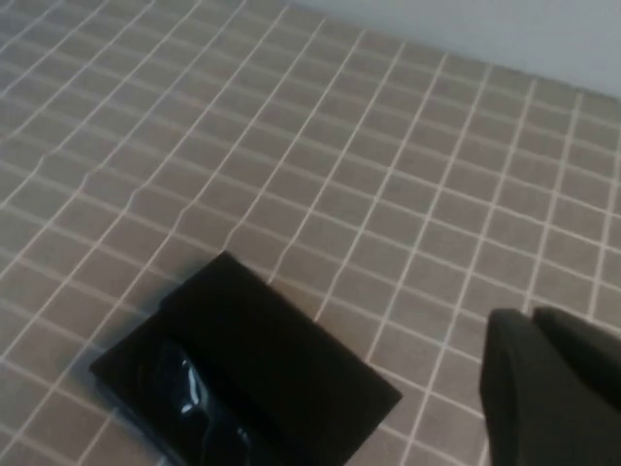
Q: Would point (x=449, y=427) be more than 0.19m from the camera in this shot?
1) No
2) Yes
A: 2
Q: Need to know the nearer one: point (x=24, y=390) or point (x=48, y=83).
1) point (x=48, y=83)
2) point (x=24, y=390)
A: 2
Q: From this vantage point, how far off is point (x=429, y=135)?
1) 0.847m
2) 0.598m
A: 2
